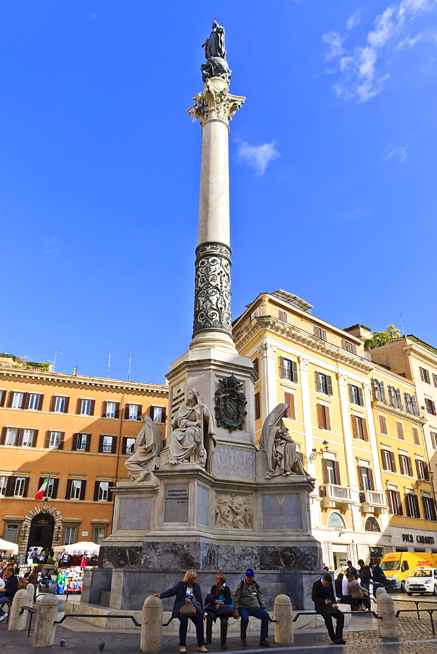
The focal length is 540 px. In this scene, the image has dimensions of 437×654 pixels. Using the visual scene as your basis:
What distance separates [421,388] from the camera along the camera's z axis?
51.6 m

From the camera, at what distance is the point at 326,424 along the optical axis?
130 ft

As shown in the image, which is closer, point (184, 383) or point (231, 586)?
point (231, 586)

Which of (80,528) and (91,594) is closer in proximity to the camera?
(91,594)

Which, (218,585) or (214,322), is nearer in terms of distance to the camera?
(218,585)

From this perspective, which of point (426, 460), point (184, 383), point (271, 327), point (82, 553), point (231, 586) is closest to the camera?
point (231, 586)

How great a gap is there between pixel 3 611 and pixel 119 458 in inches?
1367

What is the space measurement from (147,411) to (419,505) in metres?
24.6

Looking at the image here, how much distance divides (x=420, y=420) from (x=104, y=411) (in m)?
28.6

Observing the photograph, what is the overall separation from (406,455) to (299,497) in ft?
121

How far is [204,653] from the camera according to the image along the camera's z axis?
7547 mm

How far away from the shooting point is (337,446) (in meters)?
39.4

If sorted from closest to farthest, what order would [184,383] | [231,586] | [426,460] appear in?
[231,586]
[184,383]
[426,460]

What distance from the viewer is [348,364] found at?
143ft

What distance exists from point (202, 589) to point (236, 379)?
18.4ft

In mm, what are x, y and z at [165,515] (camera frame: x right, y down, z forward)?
(-1095, 3926, 11203)

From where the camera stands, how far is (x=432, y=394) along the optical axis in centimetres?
5281

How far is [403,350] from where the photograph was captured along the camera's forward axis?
52.1m

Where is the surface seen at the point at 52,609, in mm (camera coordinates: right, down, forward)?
(-2543, 4322, 8227)

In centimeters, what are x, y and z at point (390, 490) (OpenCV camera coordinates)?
(1349, 1282, 4231)

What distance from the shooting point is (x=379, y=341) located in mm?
59156

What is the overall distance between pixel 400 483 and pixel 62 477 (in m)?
27.4

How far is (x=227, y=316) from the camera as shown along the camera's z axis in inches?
637
